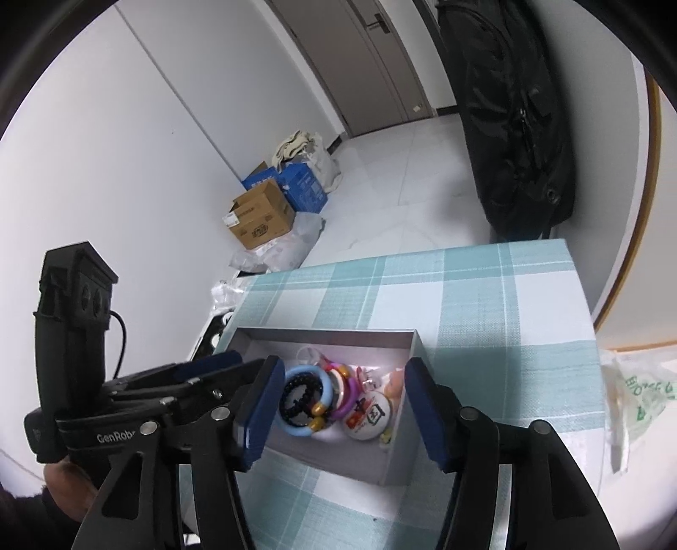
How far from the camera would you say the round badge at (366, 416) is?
roughly 188 mm
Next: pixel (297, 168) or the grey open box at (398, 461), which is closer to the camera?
the grey open box at (398, 461)
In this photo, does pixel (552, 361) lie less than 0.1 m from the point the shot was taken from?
nope
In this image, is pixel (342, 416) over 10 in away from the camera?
nope
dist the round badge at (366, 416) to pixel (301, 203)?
roughly 1252 mm
